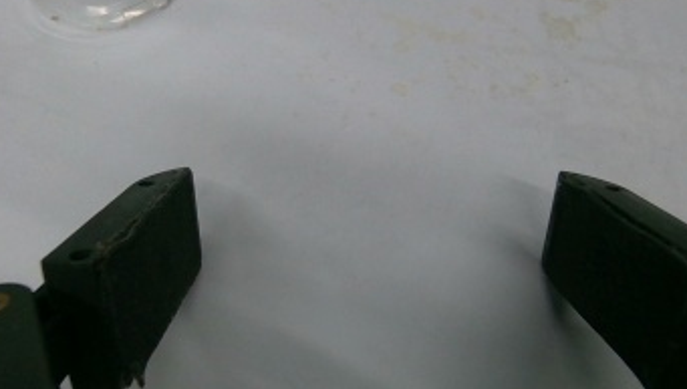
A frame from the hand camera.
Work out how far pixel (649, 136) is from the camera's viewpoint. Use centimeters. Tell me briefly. Somewhere near 12.1 cm.
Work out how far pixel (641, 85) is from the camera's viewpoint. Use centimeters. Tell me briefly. Somewhere near 12.9 cm.
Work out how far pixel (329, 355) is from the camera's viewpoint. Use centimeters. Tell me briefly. Somewhere near 9.3 cm.
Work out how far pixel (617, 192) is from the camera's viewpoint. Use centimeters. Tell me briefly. Somewhere near 8.1 cm.
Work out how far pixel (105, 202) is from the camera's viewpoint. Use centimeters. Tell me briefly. Somewhere near 10.4 cm.
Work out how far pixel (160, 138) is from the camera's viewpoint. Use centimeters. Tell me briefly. Somewhere near 11.3 cm.
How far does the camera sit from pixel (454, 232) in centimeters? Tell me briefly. 10.6 cm or so.
